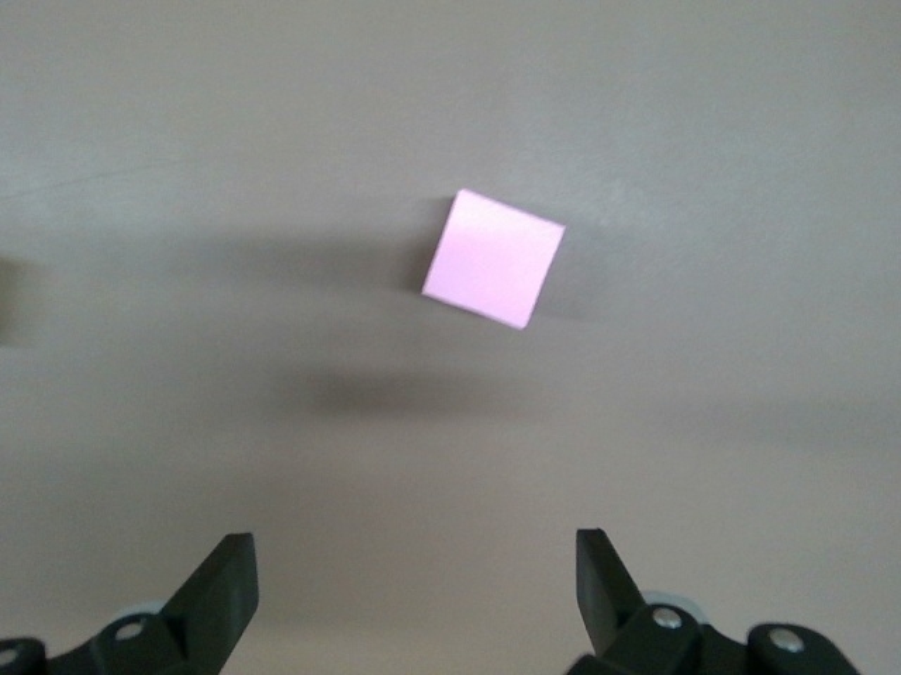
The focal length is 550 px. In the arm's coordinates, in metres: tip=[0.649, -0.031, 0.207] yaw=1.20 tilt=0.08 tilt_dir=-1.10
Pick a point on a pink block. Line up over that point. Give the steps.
Pink block: at (496, 252)
Going straight down, the gripper lands at: (452, 373)
Offset right in the image ≈ 0.027 m
Offset up in the image ≈ 0.081 m
Image right, in the arm's axes = (cos(yaw), sin(yaw)) = (cos(1.20), sin(1.20)) = (0.362, 0.932)
Image up, in the arm's axes = (-sin(yaw), cos(yaw)) = (-0.932, 0.362)
Move = offset right * image right + offset up * image up = 0.027 * (0.362, 0.932) + 0.081 * (-0.932, 0.362) = (-0.066, 0.054) m
Goal = tip + move = (0.649, -0.031) + (-0.066, 0.054) = (0.583, 0.023) m
Distance to move = sqrt((-0.066)^2 + 0.054^2) = 0.085 m
Lined up to begin with (within 0.02 m)? 0.085 >= 0.02, so no
